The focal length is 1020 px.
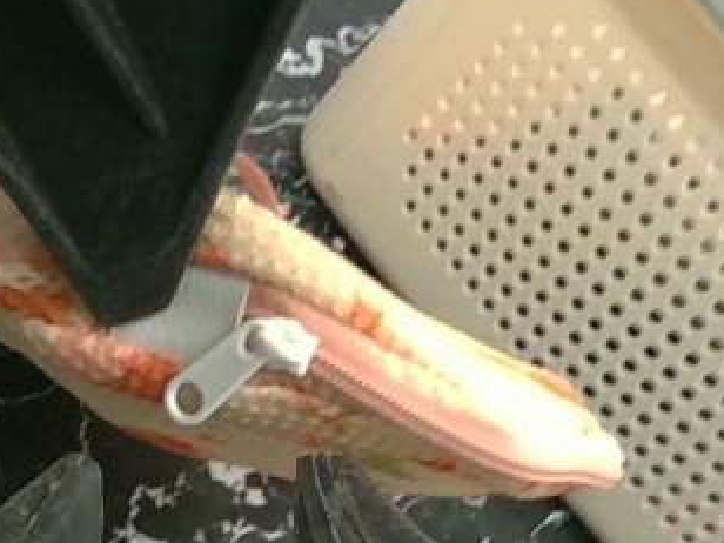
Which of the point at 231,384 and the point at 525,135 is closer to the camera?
the point at 231,384

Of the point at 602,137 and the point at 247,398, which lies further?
the point at 602,137

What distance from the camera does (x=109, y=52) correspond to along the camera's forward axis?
5.10 inches

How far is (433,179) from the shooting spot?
418 mm

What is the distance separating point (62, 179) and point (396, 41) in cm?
29.3

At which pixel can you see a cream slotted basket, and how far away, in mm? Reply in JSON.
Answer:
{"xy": [711, 302], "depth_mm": 376}

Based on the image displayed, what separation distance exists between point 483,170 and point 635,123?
60mm

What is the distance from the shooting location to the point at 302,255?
157 mm

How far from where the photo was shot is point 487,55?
39.3 centimetres

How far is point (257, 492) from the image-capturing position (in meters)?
0.33

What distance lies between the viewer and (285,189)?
0.45 metres

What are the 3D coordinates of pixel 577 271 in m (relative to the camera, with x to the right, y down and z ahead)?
(0.080, 0.001, 0.398)

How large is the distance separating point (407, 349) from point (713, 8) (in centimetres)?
23.4

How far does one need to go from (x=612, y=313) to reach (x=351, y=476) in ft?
0.93

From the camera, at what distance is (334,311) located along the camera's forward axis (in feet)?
0.51

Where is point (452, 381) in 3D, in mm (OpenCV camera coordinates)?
(13, 17, 156)

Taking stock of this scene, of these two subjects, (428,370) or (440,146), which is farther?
(440,146)

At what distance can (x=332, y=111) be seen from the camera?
0.45 meters
